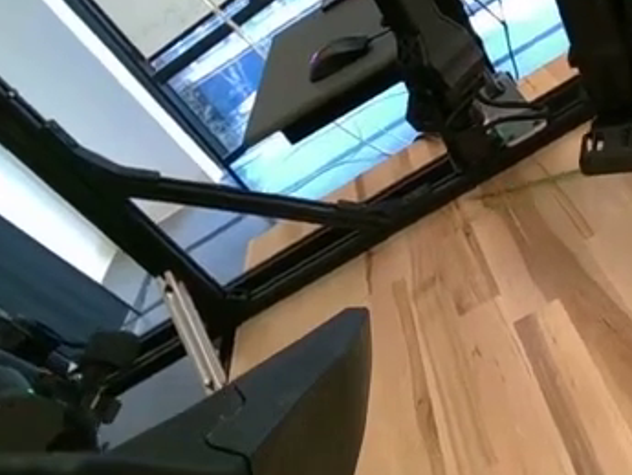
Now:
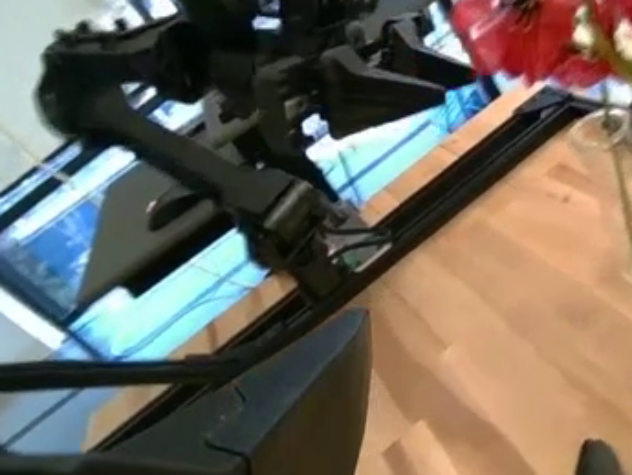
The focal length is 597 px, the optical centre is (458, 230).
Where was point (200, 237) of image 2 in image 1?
[350, 98]
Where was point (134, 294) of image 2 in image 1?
[289, 142]
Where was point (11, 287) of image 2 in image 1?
[186, 122]
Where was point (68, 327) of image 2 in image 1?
[229, 165]
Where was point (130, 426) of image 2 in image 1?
[284, 256]
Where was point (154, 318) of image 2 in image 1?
[301, 170]
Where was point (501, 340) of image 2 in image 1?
out of view
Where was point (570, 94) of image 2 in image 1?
out of view
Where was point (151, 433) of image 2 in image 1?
on the gripper
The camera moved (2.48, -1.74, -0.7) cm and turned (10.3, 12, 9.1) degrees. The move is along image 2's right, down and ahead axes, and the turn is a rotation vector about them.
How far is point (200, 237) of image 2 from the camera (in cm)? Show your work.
Same point in image 1: (350, 98)
Lens distortion: small
Corrected for the turn = (350, 98) rotated by (-10.3, -12, -9.1) degrees = (205, 232)
Parallax in x = 205 - 200 = 5 px, too small to triangulate
Depth: about 95.8 cm
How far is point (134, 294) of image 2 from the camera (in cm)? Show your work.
Same point in image 1: (289, 142)
Lens distortion: small
Corrected for the turn = (289, 142) rotated by (-10.3, -12, -9.1) degrees = (141, 288)
Parallax in x = 141 - 134 = 7 px, too small to triangulate
Depth: about 95.7 cm
